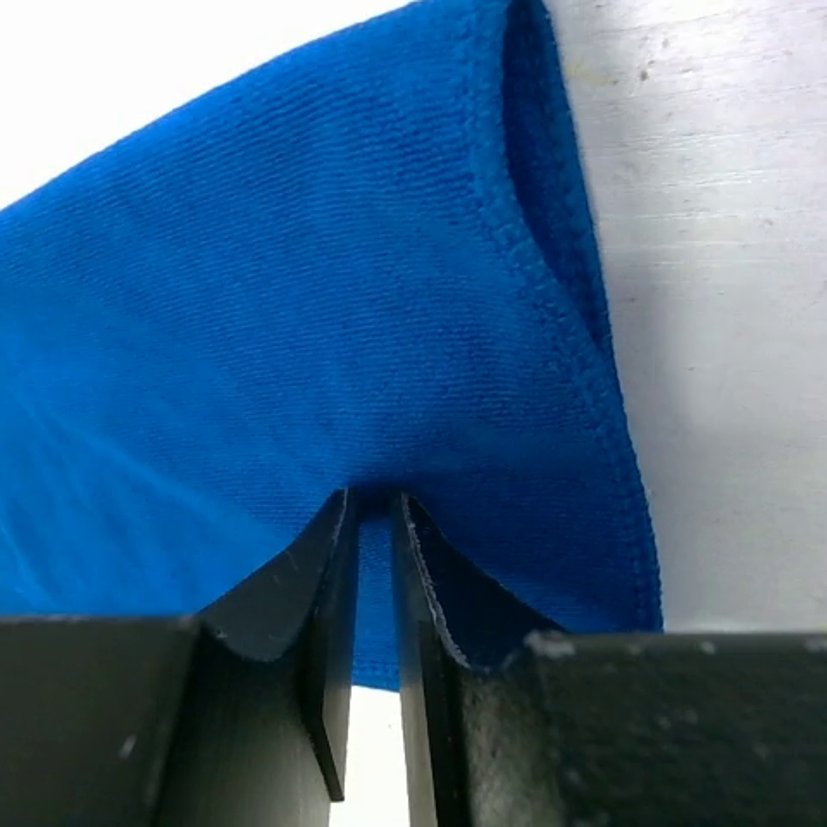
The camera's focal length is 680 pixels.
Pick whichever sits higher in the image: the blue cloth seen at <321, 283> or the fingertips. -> the blue cloth seen at <321, 283>
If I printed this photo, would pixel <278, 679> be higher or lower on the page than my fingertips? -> lower
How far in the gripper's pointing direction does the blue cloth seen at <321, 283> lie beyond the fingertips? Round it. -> roughly 1in
